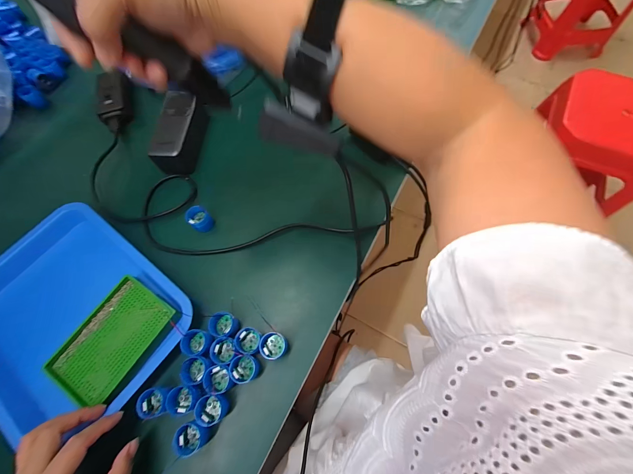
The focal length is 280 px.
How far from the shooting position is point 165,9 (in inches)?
7.07

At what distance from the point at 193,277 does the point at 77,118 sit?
0.59 metres

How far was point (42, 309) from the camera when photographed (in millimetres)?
441

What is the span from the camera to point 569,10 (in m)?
1.52

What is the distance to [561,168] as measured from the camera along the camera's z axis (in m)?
0.16

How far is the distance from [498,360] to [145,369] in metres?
0.36

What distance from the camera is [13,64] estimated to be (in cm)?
53.9

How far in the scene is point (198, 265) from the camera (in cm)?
37.6

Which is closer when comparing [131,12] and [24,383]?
[131,12]

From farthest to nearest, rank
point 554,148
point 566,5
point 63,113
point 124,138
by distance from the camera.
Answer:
1. point 566,5
2. point 63,113
3. point 124,138
4. point 554,148

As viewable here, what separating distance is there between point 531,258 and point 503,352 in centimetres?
4.3

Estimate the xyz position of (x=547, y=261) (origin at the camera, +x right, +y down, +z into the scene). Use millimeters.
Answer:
(98, 11, 121)

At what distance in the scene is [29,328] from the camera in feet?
1.37

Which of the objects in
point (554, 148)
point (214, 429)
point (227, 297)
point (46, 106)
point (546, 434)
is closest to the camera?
point (546, 434)

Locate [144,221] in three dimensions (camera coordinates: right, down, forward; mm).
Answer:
(-264, -24, 426)

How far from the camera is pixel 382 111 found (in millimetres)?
187

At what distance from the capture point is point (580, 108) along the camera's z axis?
2.721 ft

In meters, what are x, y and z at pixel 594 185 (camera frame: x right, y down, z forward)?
(1.125, -0.209, 1.161)

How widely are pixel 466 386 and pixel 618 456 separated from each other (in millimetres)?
50

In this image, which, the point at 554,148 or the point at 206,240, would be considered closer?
the point at 554,148

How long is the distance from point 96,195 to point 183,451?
14.46 inches

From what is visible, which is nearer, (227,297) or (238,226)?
(227,297)

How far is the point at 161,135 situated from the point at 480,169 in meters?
0.43
